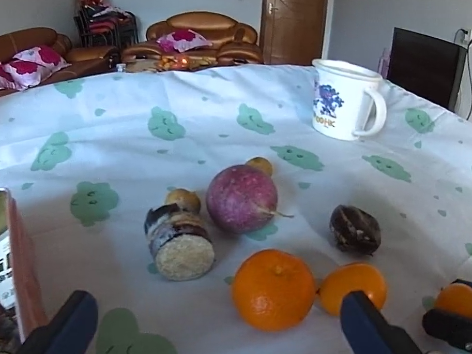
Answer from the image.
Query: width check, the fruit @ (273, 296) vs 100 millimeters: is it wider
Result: no
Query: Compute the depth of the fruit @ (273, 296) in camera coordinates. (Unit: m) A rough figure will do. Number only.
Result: 0.15
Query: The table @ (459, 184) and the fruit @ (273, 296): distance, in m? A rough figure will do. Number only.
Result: 0.33
